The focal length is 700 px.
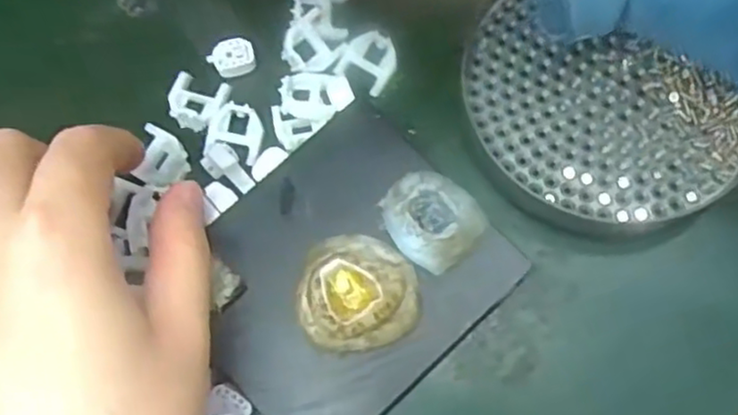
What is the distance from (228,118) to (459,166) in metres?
0.095

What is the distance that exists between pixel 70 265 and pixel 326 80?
0.458 ft

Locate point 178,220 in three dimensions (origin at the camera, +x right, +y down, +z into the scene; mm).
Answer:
(-62, 4, 229)

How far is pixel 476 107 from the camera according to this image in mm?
275

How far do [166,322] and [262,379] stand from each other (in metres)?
0.053

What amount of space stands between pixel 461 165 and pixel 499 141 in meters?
0.019

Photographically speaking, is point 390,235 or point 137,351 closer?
point 137,351

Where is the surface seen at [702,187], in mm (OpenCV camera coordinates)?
(125, -7, 261)

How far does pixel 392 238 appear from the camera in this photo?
25.0cm

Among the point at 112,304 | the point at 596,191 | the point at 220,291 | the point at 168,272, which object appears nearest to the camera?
the point at 112,304

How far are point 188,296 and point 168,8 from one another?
0.150 meters

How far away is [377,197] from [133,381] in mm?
109

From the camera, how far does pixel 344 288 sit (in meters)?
0.239

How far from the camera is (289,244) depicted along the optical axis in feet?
0.825

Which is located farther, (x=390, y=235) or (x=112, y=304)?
(x=390, y=235)

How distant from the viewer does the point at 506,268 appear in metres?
0.247

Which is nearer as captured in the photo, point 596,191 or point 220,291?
point 220,291

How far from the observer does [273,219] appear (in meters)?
0.253

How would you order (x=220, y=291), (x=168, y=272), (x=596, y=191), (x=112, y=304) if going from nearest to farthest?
(x=112, y=304), (x=168, y=272), (x=220, y=291), (x=596, y=191)

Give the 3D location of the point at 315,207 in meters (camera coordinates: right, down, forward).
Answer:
(-0.019, 0.000, 0.255)

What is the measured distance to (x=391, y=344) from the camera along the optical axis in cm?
24.1

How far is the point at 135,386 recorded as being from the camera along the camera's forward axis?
0.181 metres

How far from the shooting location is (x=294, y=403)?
0.787 ft
